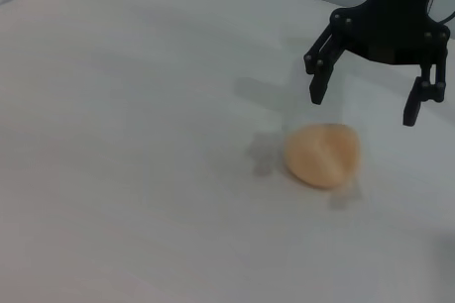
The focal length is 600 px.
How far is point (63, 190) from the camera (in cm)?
42.0
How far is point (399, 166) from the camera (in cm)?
55.3
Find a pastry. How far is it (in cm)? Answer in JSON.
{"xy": [323, 154], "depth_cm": 49.2}
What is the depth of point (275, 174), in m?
0.496
